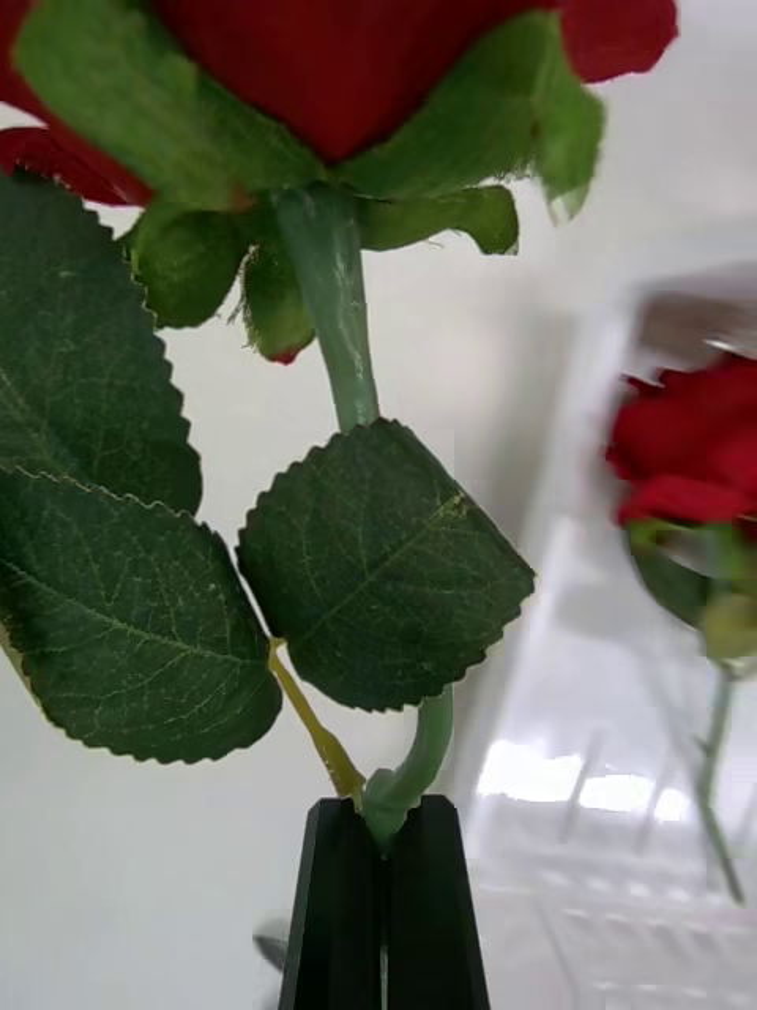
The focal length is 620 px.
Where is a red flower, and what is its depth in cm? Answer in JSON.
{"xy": [685, 447], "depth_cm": 23.3}
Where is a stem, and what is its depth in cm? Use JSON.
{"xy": [721, 714], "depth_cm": 33.7}
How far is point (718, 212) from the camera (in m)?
0.286
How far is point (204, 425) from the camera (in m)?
0.287
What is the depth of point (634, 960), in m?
0.325
